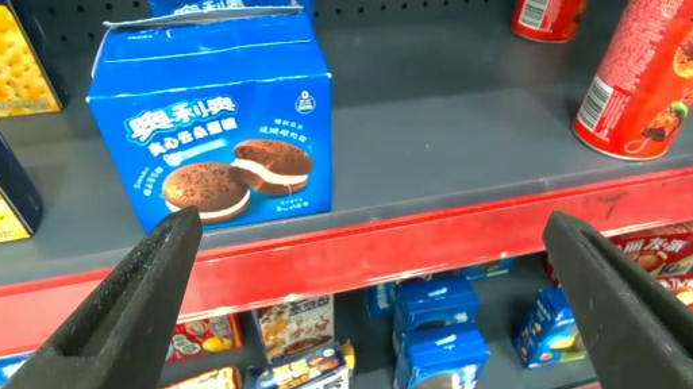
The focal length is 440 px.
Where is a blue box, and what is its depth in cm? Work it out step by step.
Pixel: (210, 93)
Edges: (101, 133), (329, 104)
Span in pixels = √((329 - 101)² + (133 - 104)²) = 230 px
Real span ≈ 10.8 cm
Depth = focal length × real span / span in pixels = 440 × 10.8 / 230 = 20.7 cm
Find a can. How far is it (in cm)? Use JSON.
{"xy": [676, 34], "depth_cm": 25.6}
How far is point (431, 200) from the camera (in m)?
0.284
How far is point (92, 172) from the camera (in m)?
0.299
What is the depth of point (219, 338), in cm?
64.3
